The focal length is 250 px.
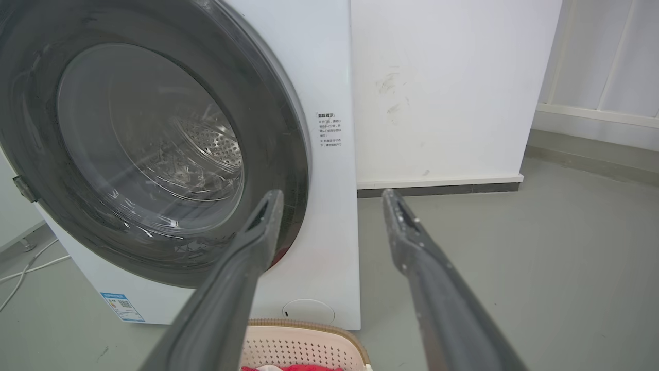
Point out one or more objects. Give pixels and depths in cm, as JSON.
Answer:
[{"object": "white wall", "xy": [443, 77], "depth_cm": 82.3}]

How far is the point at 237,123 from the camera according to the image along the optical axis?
0.32 meters

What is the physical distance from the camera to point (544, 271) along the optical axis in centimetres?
67.1

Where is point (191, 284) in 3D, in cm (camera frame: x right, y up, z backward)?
(-25.3, -19.3, -46.4)

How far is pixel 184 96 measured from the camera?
1.253ft

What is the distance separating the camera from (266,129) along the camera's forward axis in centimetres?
30.4

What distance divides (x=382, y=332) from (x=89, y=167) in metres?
0.68

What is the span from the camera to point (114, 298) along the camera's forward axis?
22.94 inches

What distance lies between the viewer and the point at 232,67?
0.28 metres

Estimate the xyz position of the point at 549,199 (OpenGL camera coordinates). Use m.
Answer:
(0.840, -0.070, -0.935)

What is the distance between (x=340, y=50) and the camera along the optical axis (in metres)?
0.30

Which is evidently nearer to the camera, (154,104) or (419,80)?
(154,104)

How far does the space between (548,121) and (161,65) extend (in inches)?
66.02

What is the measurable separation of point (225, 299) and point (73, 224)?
55.1 cm

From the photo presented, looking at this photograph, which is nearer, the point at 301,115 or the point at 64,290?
the point at 301,115

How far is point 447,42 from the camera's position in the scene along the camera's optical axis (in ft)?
2.54

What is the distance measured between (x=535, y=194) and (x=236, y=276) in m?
1.23
